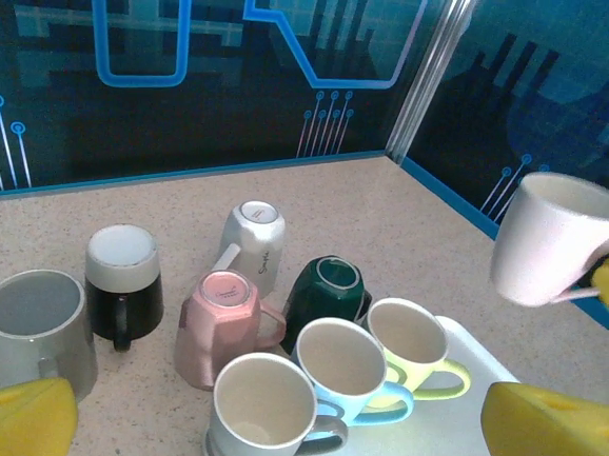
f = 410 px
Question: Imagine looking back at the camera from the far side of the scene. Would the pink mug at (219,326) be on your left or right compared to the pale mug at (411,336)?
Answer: Right

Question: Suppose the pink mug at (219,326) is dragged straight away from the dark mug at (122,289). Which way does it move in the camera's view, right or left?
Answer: Right

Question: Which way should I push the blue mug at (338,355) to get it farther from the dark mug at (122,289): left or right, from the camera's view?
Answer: Right

